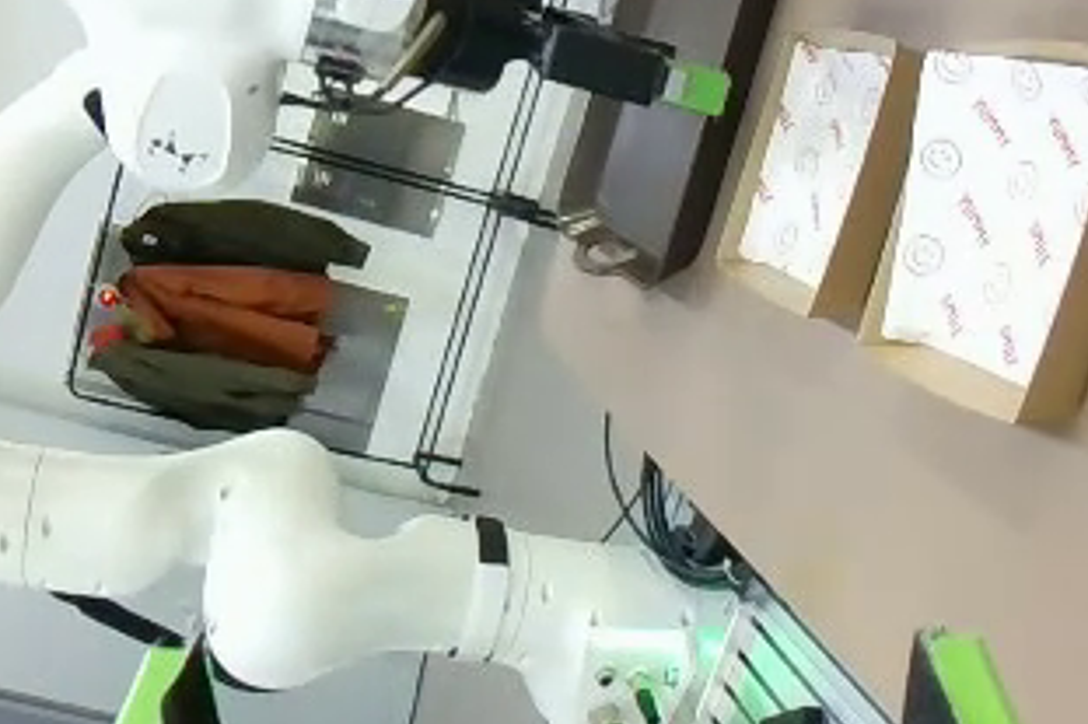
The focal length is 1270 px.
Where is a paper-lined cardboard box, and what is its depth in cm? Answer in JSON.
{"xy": [802, 232], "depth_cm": 66.5}
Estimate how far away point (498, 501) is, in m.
4.05
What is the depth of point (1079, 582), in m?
0.42
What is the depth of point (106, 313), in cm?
389.1
